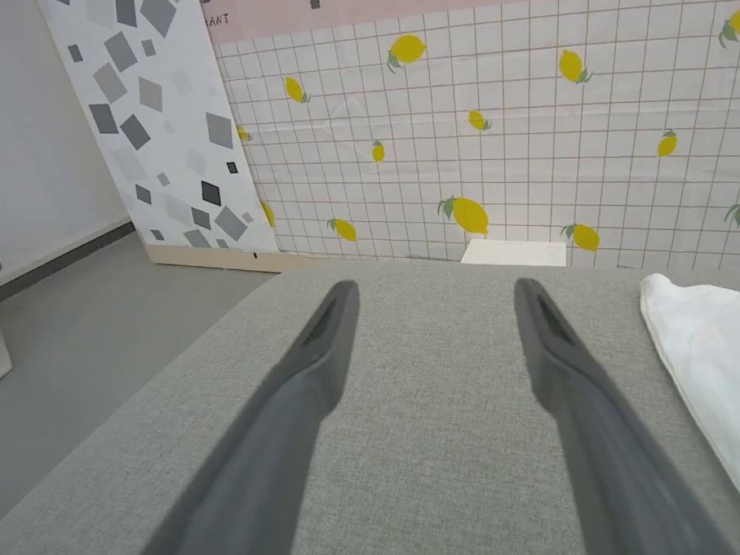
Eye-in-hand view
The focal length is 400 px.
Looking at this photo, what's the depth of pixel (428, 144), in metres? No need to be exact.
~0.88 metres.
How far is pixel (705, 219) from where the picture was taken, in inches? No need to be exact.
~28 inches.
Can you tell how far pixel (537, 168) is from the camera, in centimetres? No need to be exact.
~81 centimetres.
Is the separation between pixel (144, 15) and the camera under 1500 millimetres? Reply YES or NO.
YES.
